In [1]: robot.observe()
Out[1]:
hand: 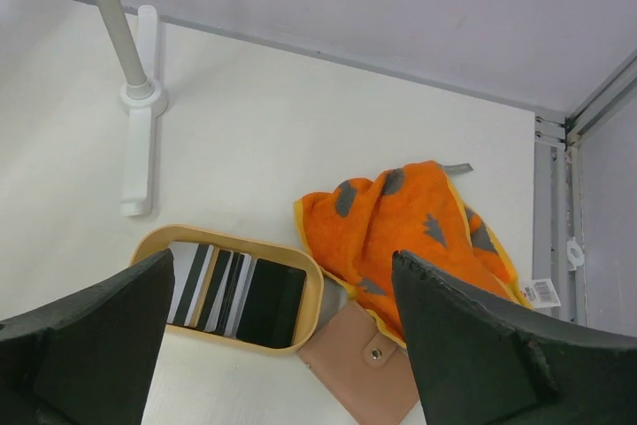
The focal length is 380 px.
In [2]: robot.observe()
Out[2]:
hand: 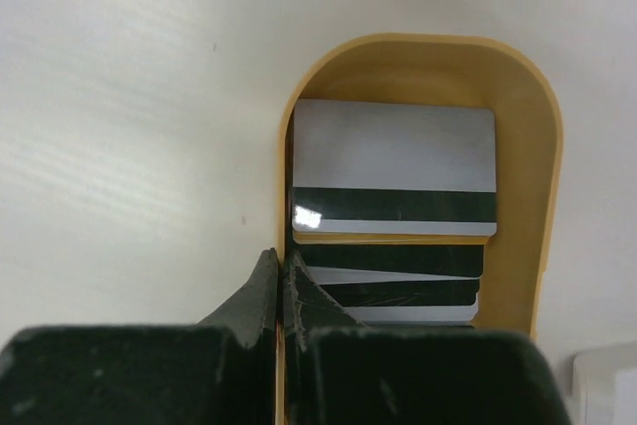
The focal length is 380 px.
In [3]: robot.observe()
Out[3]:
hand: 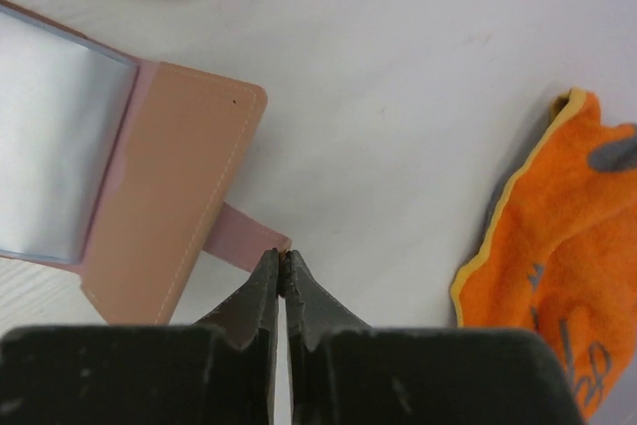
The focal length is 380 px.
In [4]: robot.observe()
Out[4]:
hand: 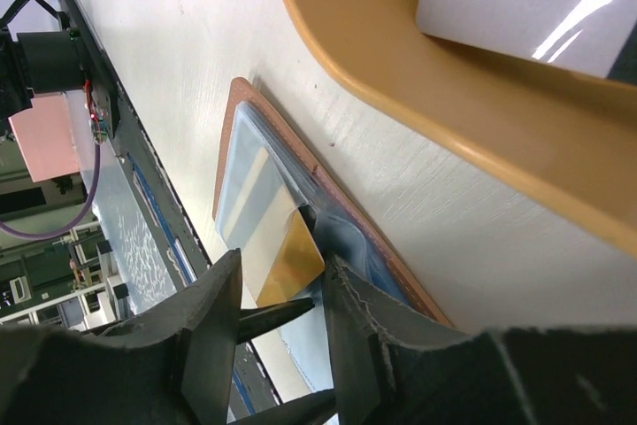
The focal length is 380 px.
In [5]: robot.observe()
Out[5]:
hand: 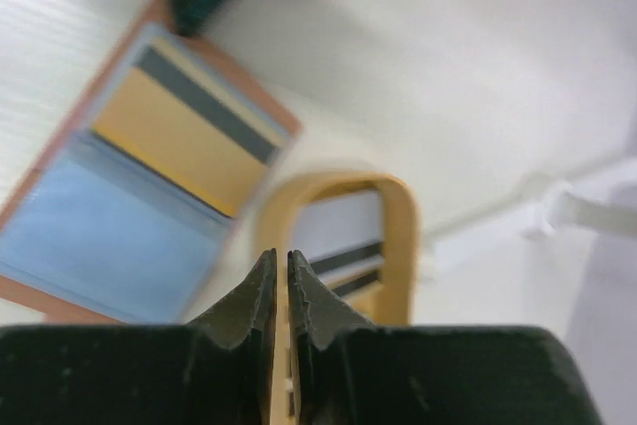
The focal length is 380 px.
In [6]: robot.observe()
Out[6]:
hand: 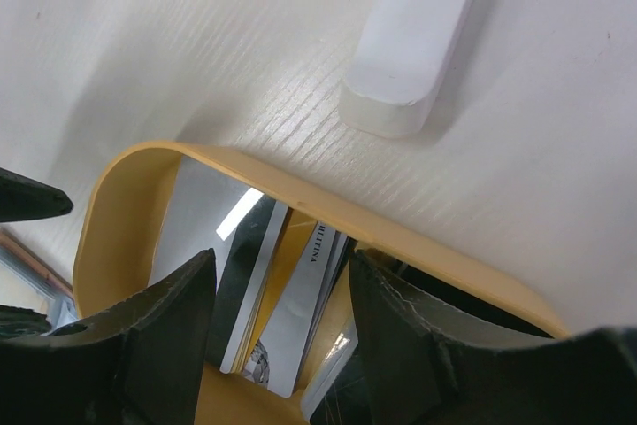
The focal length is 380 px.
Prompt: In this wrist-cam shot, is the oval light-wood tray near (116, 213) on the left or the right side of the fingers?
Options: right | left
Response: left

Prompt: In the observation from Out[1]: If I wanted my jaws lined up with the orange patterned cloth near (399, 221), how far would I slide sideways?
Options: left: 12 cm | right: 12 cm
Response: right: 12 cm

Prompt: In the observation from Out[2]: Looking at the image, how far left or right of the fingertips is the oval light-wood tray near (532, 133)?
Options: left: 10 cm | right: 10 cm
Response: right: 10 cm

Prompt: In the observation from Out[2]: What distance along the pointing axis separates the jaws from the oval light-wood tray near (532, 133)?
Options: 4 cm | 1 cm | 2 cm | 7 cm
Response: 4 cm

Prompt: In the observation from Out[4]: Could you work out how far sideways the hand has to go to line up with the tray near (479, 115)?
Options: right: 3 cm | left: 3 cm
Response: right: 3 cm

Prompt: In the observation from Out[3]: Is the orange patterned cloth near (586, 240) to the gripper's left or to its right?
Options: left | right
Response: right

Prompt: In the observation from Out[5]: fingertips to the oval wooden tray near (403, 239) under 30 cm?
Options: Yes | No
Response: Yes

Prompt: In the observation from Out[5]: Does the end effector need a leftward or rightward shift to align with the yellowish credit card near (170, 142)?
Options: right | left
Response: left

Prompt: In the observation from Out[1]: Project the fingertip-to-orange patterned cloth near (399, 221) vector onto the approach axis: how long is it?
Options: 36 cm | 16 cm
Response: 16 cm

